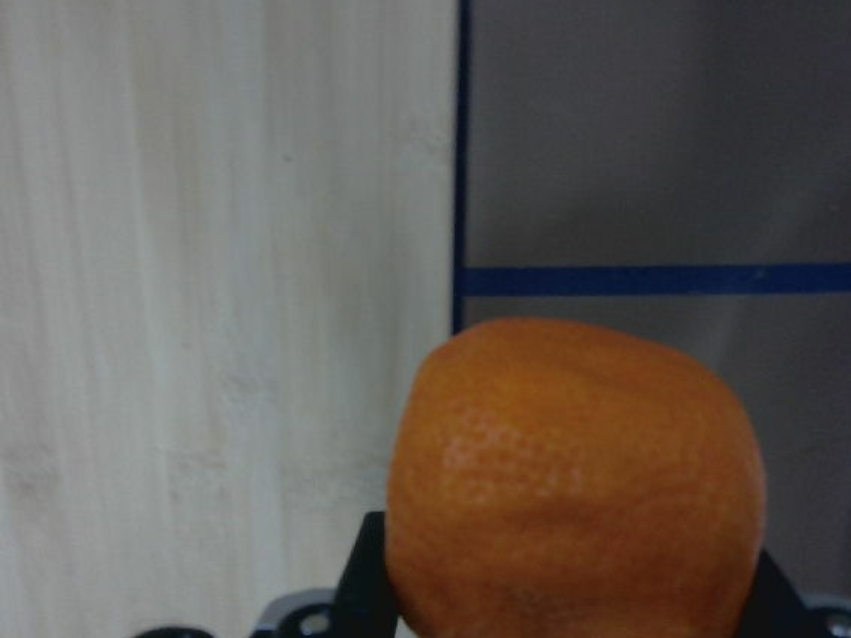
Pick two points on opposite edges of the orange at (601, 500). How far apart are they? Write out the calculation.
Actual size ~ 7.3 cm
Opposite edges: (387, 500), (764, 500)
Size in pixels = 764 - 387 = 377 px
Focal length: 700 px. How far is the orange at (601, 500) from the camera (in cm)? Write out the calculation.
Depth = focal length * actual size / size in pixels = 700 * 7.3 / 377 = 13.6 cm
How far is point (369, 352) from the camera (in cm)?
22.9
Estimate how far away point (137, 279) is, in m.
0.22
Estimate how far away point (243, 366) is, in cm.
23.0
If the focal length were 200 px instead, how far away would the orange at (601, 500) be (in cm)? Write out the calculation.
Depth = focal length * actual size / size in pixels = 200 * 7.3 / 377 = 3.9 cm
